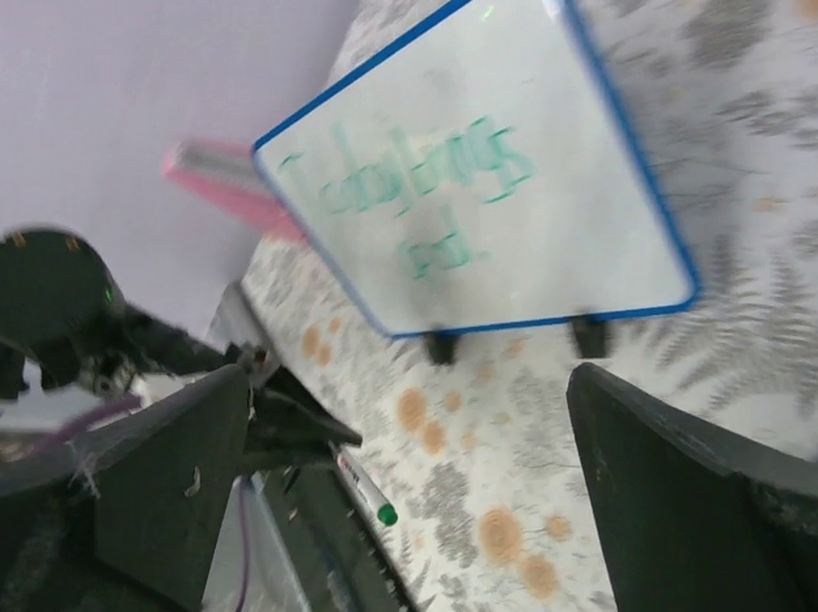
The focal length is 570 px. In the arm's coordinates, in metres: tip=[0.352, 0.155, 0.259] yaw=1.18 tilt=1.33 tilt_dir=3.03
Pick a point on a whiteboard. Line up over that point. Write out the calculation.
Whiteboard: at (457, 174)
Spot straight below the gripper: (763, 435)
Error right in the picture: about -0.105 m
Error up in the picture: about 0.164 m
Picture right, in the arm's axes = (cos(yaw), sin(yaw)) = (cos(1.18), sin(1.18)) = (0.381, 0.925)
Picture up, in the arm's axes = (-sin(yaw), cos(yaw)) = (-0.925, 0.381)
Move = error right * picture right + error up * picture up = -0.105 * (0.381, 0.925) + 0.164 * (-0.925, 0.381) = (-0.192, -0.035) m
Target = tip + move = (0.352, 0.155) + (-0.192, -0.035) = (0.160, 0.120) m
Length of the move = sqrt((-0.192)^2 + (-0.035)^2) = 0.195 m
Lined up before the move (within 0.02 m)? 0.195 >= 0.02, so no
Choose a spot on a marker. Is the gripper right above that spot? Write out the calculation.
Marker: at (354, 474)
Spot straight below the gripper: (763, 435)
Error right in the picture: about -0.265 m
Error up in the picture: about -0.012 m
Picture right, in the arm's axes = (cos(yaw), sin(yaw)) = (cos(1.18), sin(1.18)) = (0.381, 0.925)
Picture up, in the arm's axes = (-sin(yaw), cos(yaw)) = (-0.925, 0.381)
Move = error right * picture right + error up * picture up = -0.265 * (0.381, 0.925) + (-0.012) * (-0.925, 0.381) = (-0.090, -0.250) m
Target = tip + move = (0.352, 0.155) + (-0.090, -0.250) = (0.262, -0.095) m
Length of the move = sqrt((-0.090)^2 + (-0.250)^2) = 0.266 m
Lined up (within 0.02 m)? 0.266 >= 0.02, so no
